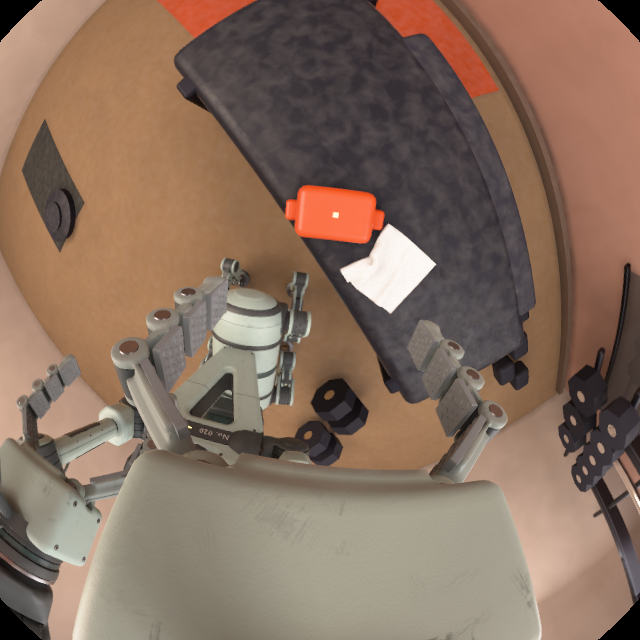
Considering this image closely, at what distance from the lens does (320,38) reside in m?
0.36

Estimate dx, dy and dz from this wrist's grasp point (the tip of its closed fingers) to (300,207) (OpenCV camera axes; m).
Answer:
(-0.048, -0.260, 0.407)

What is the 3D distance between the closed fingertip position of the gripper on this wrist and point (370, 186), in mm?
544

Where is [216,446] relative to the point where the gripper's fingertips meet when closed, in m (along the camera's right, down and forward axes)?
(-0.238, 0.291, 0.350)

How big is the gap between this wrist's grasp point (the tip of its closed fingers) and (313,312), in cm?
116.2

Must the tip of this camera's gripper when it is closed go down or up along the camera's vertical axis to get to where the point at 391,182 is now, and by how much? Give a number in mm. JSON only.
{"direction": "up", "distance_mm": 340}

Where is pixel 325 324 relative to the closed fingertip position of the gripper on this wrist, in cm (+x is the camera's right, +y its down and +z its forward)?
(2.7, 2.7, 119.4)

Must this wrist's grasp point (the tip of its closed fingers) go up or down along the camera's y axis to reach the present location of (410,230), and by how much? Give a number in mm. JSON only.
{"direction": "up", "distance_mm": 233}

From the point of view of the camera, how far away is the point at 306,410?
167.2cm

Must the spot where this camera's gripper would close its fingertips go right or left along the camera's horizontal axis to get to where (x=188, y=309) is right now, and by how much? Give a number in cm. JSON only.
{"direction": "left", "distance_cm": 6.0}

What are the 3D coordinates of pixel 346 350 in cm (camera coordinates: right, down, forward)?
(14.9, 17.1, 142.3)

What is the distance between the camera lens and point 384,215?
0.60m

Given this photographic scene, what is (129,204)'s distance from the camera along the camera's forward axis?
3.304 ft

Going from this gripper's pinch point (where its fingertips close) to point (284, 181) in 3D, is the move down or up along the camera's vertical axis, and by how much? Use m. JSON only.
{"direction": "up", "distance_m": 0.339}

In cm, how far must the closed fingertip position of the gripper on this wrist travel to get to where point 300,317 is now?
74.4

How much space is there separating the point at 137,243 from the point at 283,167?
108.1 centimetres

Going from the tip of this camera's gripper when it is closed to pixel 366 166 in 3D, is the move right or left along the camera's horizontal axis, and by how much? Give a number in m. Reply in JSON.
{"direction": "right", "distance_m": 0.112}

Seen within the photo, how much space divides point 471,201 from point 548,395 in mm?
2372

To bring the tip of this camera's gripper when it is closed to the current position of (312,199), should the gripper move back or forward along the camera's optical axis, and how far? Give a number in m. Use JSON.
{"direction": "forward", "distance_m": 0.395}

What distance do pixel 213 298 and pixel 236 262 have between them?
3.163 ft
